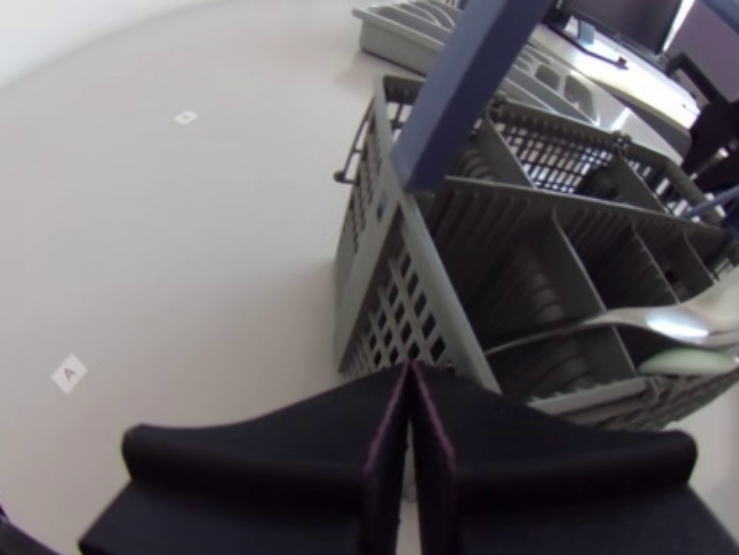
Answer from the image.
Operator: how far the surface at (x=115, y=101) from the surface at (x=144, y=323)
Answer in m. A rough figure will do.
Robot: 0.25 metres
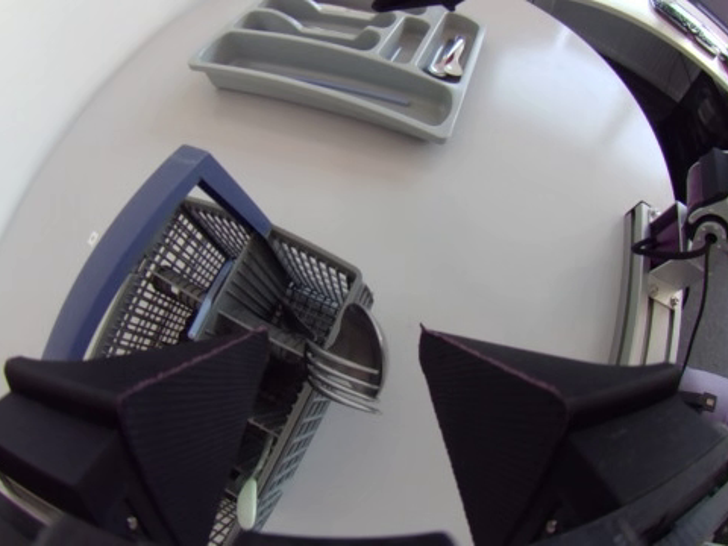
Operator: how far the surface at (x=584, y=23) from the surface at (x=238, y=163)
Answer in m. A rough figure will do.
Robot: 2.04 metres
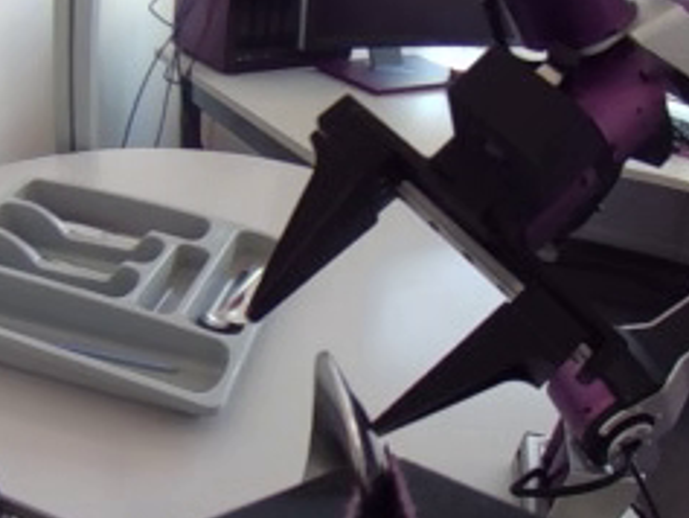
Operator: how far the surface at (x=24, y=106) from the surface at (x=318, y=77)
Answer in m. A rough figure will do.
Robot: 0.64 metres
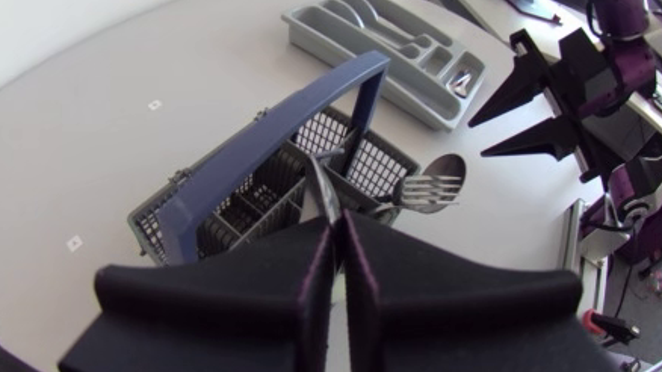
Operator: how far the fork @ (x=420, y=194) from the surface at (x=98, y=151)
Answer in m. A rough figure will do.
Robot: 0.39 metres
